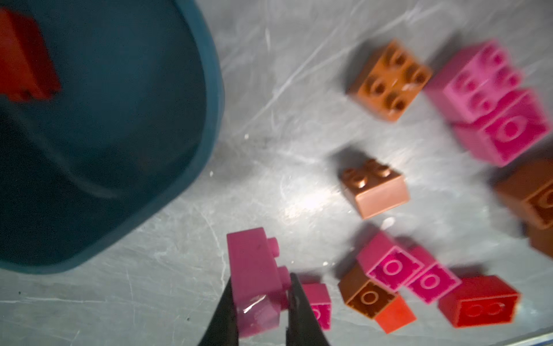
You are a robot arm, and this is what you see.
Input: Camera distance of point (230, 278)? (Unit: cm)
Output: Maybe 7.8cm.
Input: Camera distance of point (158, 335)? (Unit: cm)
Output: Maybe 21.0cm.
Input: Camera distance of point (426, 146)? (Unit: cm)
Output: Maybe 14.4cm.
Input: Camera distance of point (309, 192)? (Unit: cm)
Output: Maybe 15.7cm.
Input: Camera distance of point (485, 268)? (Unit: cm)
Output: Maybe 17.6cm.
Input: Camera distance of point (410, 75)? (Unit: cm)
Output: Maybe 11.1cm.
